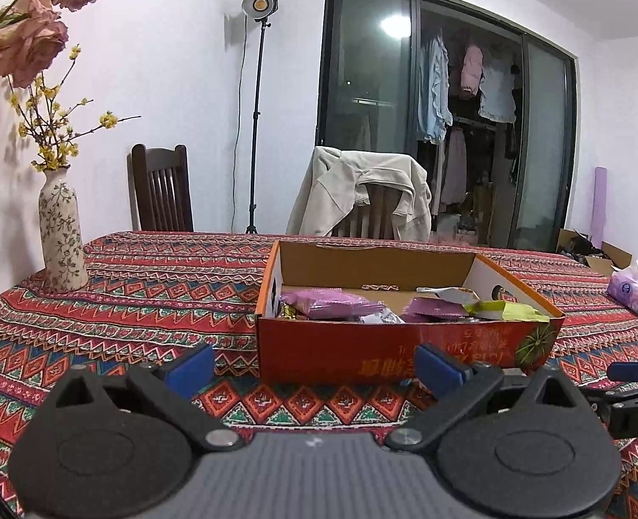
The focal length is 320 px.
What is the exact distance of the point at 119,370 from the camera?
0.25 metres

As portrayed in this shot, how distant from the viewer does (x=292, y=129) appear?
71.45 inches

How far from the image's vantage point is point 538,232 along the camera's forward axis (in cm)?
237.5

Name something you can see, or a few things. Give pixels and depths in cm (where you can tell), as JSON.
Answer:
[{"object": "beige jacket", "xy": [359, 193], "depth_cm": 125.9}, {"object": "purple tissue pack", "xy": [627, 284]}, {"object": "flowered vase", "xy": [60, 236], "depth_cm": 34.7}, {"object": "open red cardboard box", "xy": [403, 354], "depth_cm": 25.7}]

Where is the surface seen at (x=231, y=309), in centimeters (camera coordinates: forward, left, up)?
(39.1, 11.2, -6.3)

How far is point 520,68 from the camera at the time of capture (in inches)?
88.83

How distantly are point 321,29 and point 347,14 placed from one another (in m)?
0.29

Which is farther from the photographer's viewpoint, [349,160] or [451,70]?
[451,70]

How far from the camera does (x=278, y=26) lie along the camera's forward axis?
61.30 inches

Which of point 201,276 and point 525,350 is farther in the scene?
point 201,276

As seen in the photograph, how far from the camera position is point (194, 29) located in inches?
39.87

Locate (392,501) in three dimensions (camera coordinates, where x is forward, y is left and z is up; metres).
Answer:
(0.040, -0.012, -0.040)

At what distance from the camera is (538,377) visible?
7.5cm

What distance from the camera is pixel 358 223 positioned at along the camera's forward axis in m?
1.32

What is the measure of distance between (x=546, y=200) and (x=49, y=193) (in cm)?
310.8

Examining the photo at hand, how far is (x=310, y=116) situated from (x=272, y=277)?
1744mm

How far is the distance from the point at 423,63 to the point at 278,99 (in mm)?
1521

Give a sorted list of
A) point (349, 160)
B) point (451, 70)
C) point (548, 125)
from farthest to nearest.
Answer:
point (451, 70) → point (548, 125) → point (349, 160)
